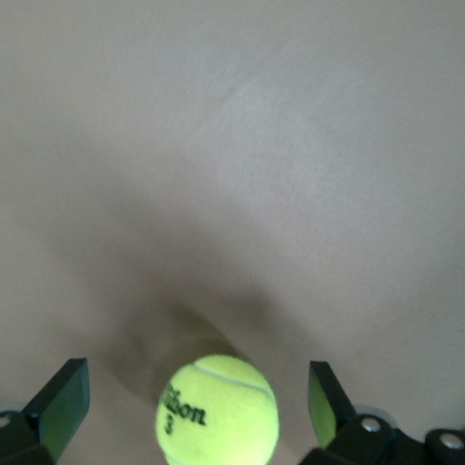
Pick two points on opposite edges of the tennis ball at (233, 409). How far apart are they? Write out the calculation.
True size ≈ 5.9 cm
Edge pixels: (157, 409), (277, 409)
Apparent size = 277 - 157 = 120 px
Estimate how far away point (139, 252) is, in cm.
22.6
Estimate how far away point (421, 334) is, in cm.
23.6
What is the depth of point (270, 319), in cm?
23.3
